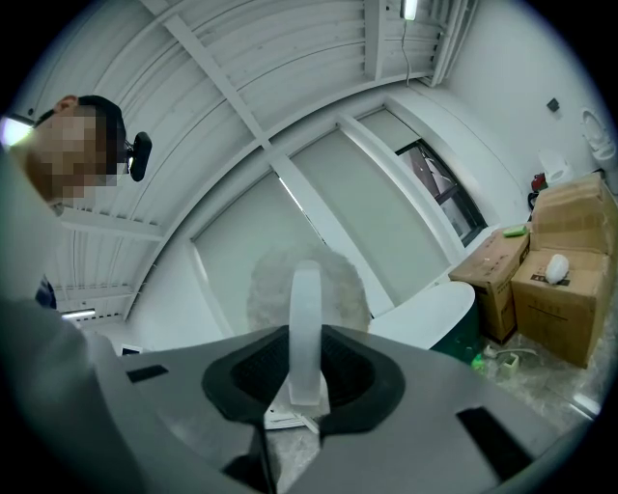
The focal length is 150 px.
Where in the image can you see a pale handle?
(305, 328)

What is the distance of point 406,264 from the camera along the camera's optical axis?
1.25 metres

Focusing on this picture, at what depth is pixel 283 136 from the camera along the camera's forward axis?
1365mm

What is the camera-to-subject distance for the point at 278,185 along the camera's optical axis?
1503 millimetres

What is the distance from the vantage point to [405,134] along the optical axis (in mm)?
1334

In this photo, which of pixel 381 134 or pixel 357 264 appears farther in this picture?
pixel 381 134

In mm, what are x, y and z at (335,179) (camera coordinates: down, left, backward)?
(-744, -274, -1439)

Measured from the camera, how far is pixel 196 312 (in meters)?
1.40

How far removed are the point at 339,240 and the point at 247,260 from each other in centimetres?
97.6

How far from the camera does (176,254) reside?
1530 millimetres

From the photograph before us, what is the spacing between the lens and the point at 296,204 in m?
1.45

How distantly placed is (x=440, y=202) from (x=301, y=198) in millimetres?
1608

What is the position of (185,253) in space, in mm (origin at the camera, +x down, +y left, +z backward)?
(35, 1522, -1486)

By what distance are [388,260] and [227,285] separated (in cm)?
172.9

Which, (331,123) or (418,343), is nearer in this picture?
(418,343)

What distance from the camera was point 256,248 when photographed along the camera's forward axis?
1.49m

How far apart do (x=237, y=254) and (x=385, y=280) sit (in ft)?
5.13

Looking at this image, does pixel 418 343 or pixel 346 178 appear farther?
pixel 346 178
